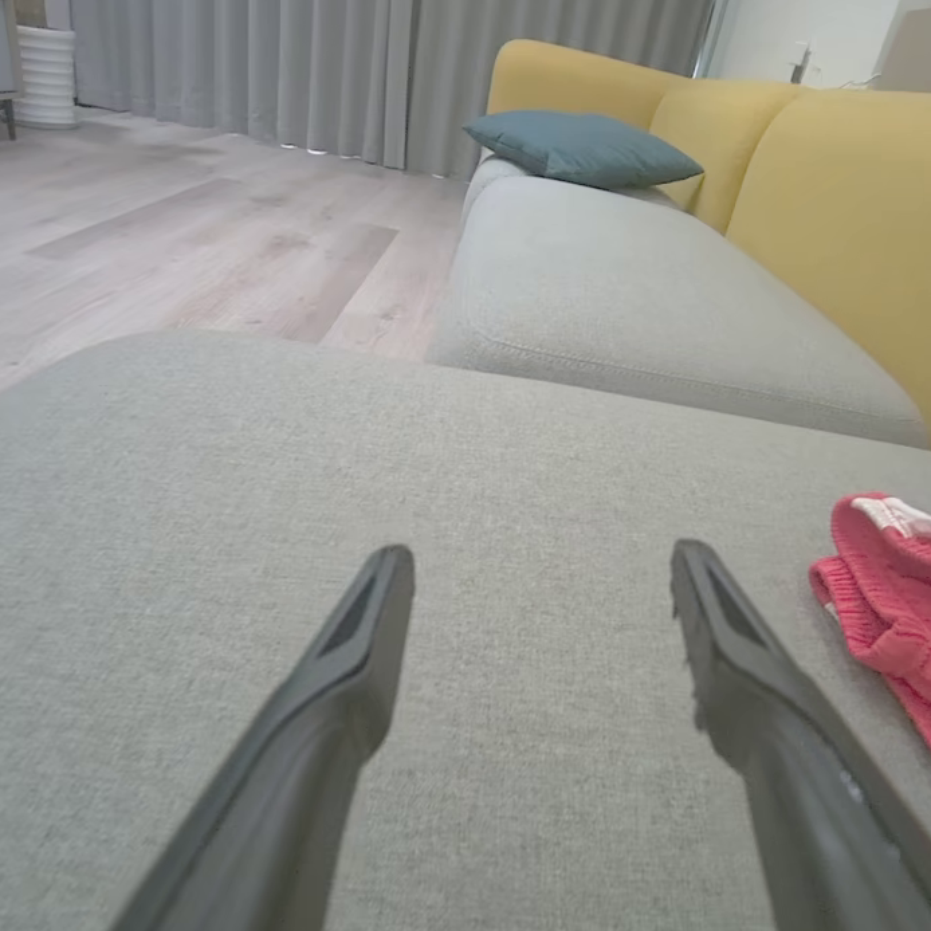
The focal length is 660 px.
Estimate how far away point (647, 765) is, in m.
0.218
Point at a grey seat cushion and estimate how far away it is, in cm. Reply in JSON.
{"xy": [607, 298], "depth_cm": 73.5}
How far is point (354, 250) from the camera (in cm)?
199.3
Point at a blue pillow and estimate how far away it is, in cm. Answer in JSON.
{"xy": [576, 146], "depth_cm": 158.2}
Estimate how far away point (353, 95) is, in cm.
324.7
